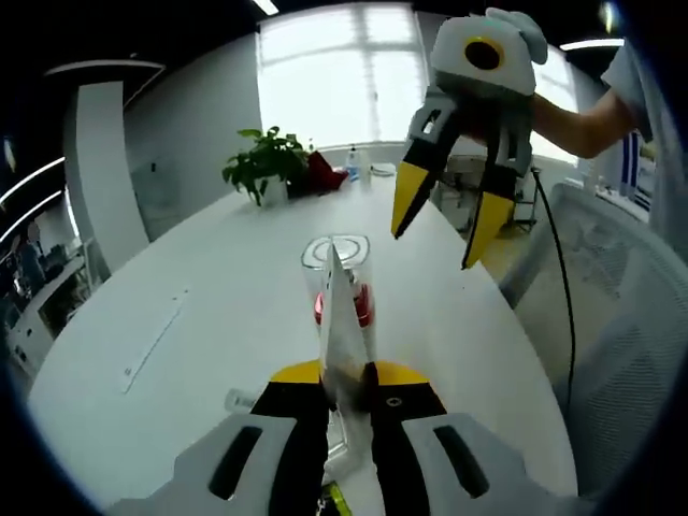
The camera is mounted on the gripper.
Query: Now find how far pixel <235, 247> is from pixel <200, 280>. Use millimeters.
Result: Roughly 120 mm
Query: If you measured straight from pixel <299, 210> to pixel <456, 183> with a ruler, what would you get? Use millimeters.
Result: Roughly 2039 mm
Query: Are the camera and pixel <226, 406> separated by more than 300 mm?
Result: Nope
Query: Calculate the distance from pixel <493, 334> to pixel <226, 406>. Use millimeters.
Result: Roughly 264 mm
